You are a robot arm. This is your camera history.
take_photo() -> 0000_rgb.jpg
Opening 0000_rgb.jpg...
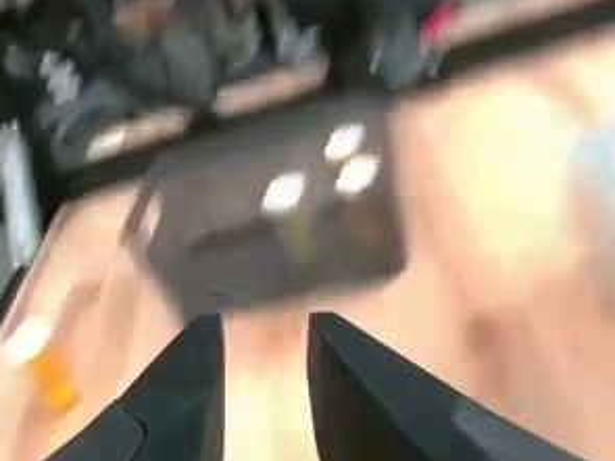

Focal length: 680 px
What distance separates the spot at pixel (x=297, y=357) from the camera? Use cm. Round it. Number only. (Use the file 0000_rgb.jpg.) 38
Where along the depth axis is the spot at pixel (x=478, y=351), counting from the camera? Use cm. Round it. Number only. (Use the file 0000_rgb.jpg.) 35
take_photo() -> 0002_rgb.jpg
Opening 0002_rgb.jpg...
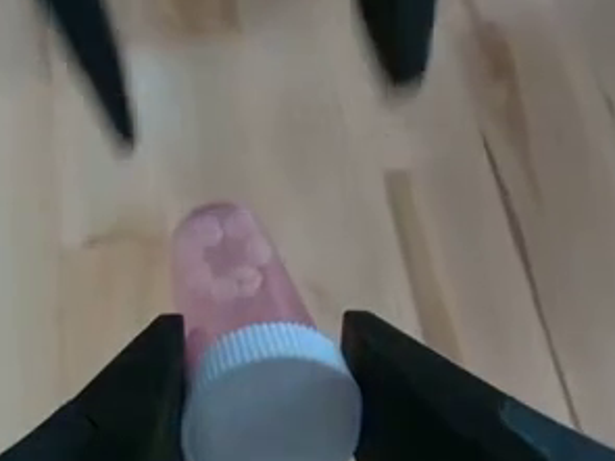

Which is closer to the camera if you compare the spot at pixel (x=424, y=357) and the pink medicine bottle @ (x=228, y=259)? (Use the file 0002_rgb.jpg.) spot at pixel (x=424, y=357)
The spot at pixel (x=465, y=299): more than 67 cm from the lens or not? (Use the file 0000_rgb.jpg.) No
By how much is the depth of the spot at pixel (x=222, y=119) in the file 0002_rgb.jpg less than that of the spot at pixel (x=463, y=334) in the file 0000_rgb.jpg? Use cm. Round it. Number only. 8
